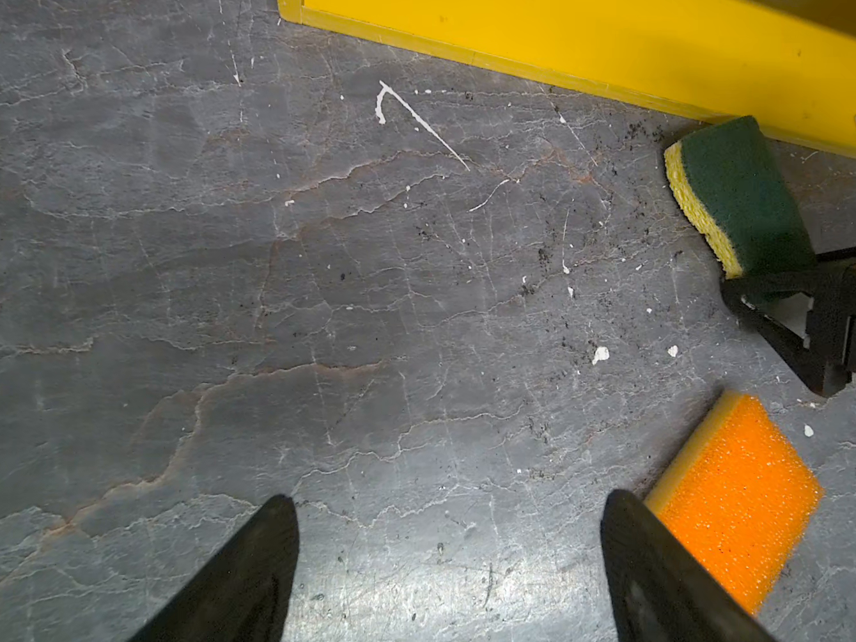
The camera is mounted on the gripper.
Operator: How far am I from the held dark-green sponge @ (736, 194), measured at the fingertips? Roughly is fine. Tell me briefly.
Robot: Something like 29cm.
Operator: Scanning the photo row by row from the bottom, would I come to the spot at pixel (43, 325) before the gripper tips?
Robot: No.
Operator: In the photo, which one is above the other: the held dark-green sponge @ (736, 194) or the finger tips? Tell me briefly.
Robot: In the photo, the held dark-green sponge @ (736, 194) is above the finger tips.
